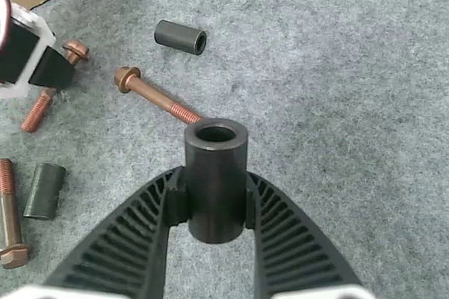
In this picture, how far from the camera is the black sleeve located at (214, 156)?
Depth: 11.1 cm.
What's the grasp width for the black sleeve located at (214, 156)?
Just about 2.0 cm.
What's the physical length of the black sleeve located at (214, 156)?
About 4.2 cm, I think.
